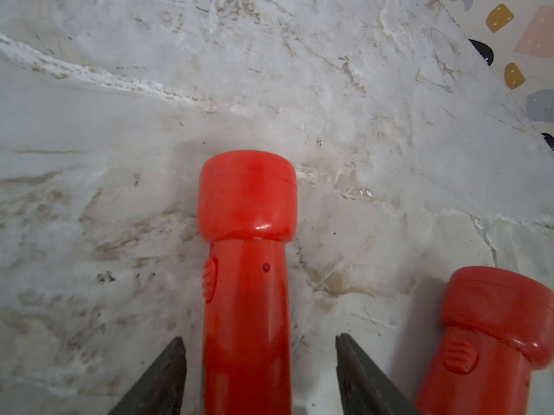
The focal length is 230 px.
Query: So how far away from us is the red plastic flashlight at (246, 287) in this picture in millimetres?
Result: 85 mm
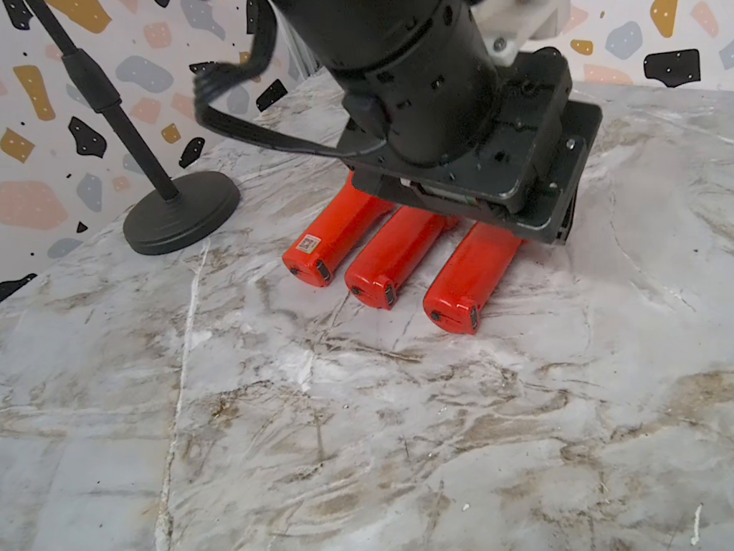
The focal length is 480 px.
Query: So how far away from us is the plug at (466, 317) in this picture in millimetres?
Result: 299 mm
